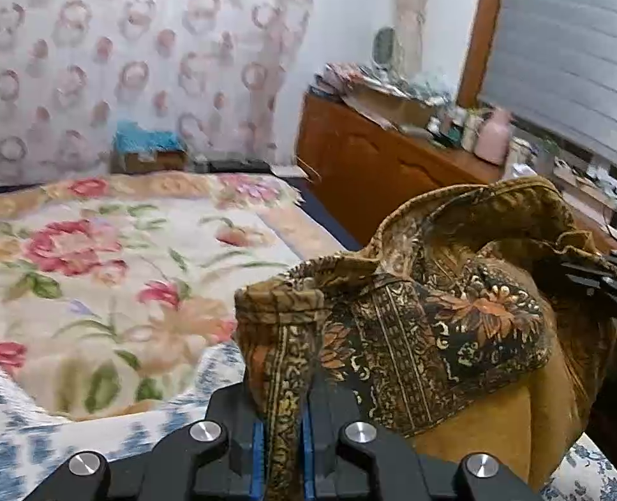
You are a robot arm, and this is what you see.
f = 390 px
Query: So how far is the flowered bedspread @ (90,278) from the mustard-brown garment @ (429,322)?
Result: around 82.5 centimeters
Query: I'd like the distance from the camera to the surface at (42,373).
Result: around 52.2 centimeters
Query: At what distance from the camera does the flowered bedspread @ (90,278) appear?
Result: around 77.6 centimeters
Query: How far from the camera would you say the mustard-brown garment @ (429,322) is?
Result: around 13.8 centimeters
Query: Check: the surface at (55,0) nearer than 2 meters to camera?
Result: yes
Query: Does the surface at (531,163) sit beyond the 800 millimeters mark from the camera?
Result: yes
